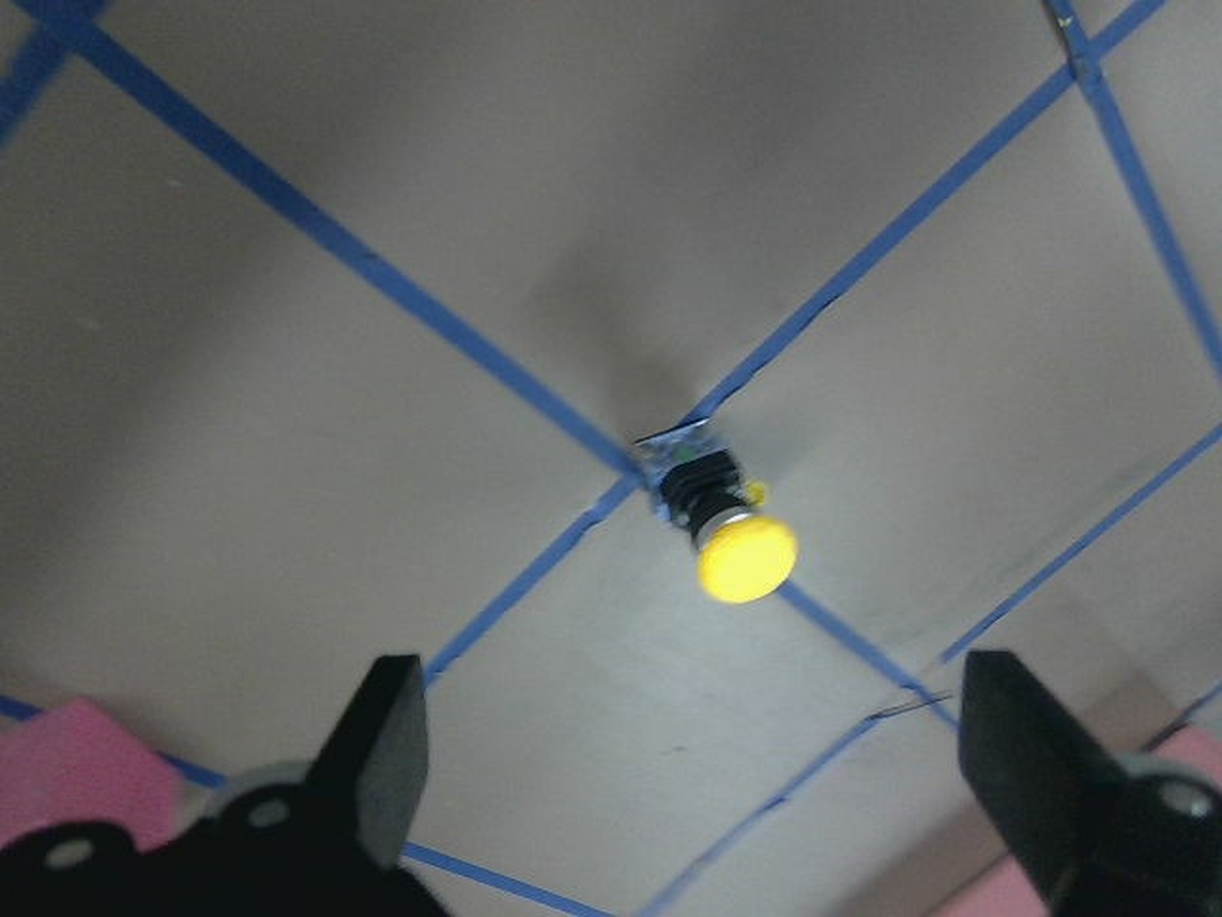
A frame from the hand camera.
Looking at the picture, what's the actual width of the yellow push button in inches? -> 1.4
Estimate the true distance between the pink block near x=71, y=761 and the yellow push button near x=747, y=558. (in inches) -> 10.6
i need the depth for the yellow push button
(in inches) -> 12.5
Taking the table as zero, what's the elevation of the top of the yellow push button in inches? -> 3.1
